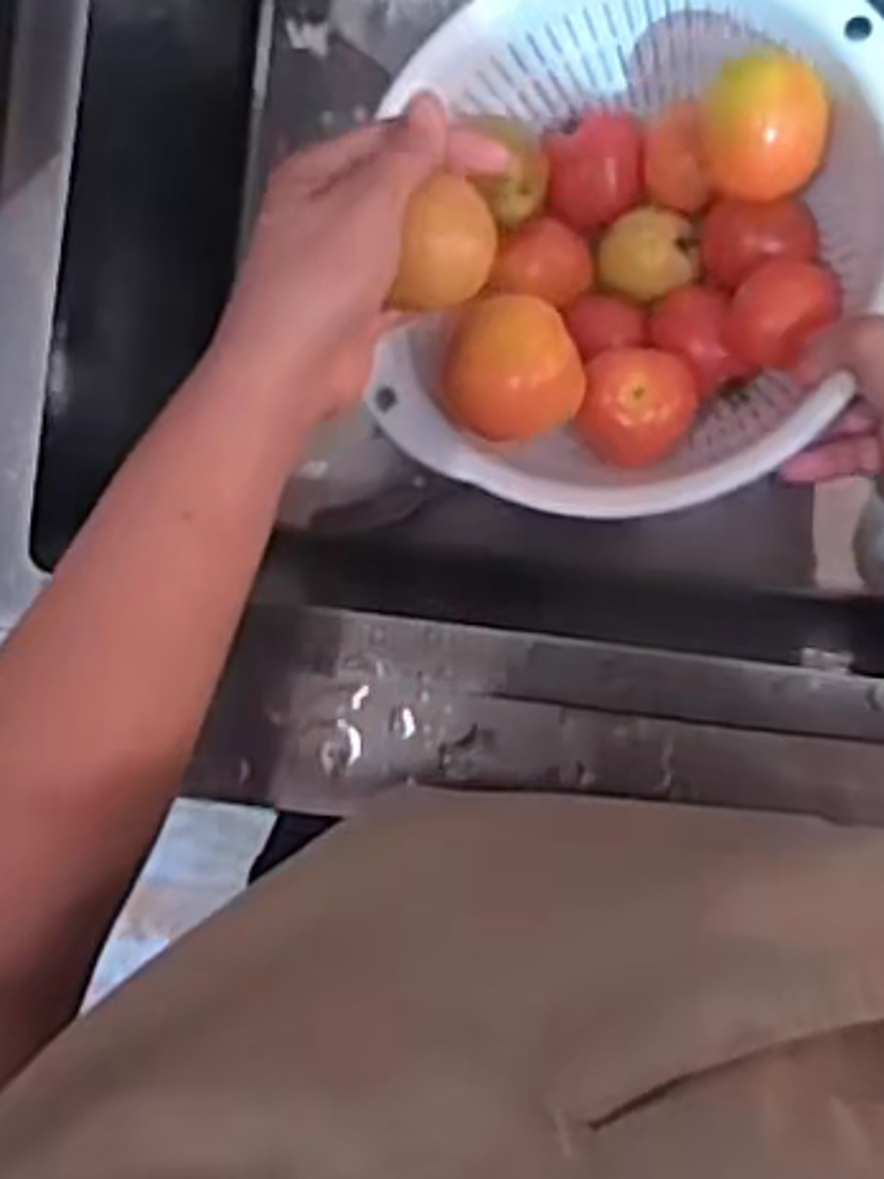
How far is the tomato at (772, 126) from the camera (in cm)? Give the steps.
Edges: (765, 48), (765, 203)
Real size ≈ 6.2 cm
Size in the image = 203 - 48 = 155 px
Focal length ≈ 1430 px
Depth = focal length × real size / size in the image = 1430 × 6.2 / 155 = 57.2 cm
